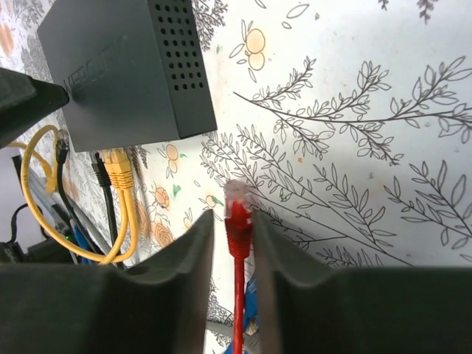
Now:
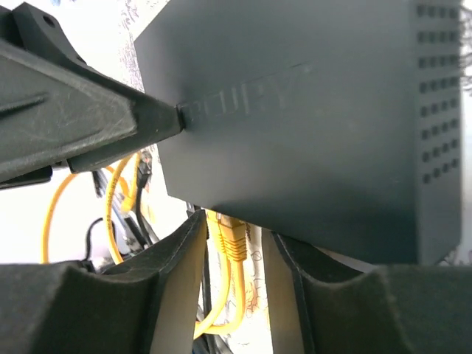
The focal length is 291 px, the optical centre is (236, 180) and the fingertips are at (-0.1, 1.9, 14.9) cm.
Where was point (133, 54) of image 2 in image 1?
[40, 44]
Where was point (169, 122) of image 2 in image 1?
[59, 96]
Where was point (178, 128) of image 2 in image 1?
[66, 99]
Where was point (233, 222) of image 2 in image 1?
[119, 158]
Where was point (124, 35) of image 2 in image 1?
[33, 29]
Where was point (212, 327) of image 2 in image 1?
[117, 256]
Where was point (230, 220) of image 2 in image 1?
[117, 157]
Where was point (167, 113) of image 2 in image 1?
[55, 90]
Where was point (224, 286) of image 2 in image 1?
[122, 217]
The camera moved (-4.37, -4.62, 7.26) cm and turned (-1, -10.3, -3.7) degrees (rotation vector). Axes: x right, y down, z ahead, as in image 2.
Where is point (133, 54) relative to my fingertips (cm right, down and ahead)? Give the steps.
Same point in image 1: (40, 44)
Lens distortion: small, but the shift is too small to rely on once the turn is undone
Estimated depth ≈ 25.1 cm
Right of the camera ≈ -9.0 cm
Down from the camera ≈ -11.0 cm
Offset = (right, down, depth) - fingertips = (-9.0, -11.0, 25.1) - (-0.1, 1.9, 14.9) = (-8.9, -12.9, 10.2) cm
Between the fingers? no
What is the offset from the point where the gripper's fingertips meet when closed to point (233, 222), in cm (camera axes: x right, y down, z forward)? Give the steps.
Same point in image 1: (119, 158)
Lens distortion: small
Corrected for the turn = (119, 158) rotated by (1, 10.3, 3.7) degrees = (178, 149)
Disparity in y = 149 - 222 = -73 px
Pixels from centre = 149 - 180 = -31 px
Depth = (focal length × move down - pixels from centre × move ahead) / disparity = (291 × (-4.62) - (-31) × 7.26) / (-73) = (-1344.42 - (-225.06)) / (-73) = -1119.36 / (-73) = 15.3 cm
Right of the camera = (x - centre x) × depth / focal length = (233 - 236) × 15.3 / 291 = -0.2 cm
Down from the camera = (y - centre y) × depth / focal length = (222 - 180) × 15.3 / 291 = 2.2 cm
Offset = (right, down, depth) - fingertips = (-0.2, 2.2, 15.3) - (-0.1, 1.9, 14.9) = (-0.1, 0.3, 0.4) cm
Between the fingers? yes
